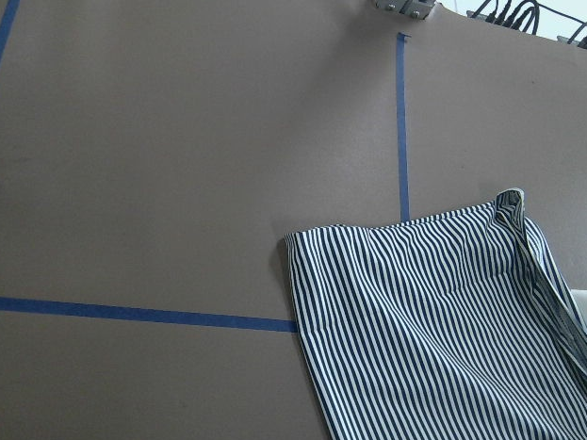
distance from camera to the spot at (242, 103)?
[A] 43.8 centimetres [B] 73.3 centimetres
A
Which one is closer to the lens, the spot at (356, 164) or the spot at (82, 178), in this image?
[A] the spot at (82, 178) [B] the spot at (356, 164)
A
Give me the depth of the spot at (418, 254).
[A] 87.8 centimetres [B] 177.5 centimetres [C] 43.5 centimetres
C
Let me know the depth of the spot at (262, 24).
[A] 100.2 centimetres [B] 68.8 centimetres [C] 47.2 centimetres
C
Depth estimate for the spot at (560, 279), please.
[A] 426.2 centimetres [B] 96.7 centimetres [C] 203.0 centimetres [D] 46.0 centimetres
D
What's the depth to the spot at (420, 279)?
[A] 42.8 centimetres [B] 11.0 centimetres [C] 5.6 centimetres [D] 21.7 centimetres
A
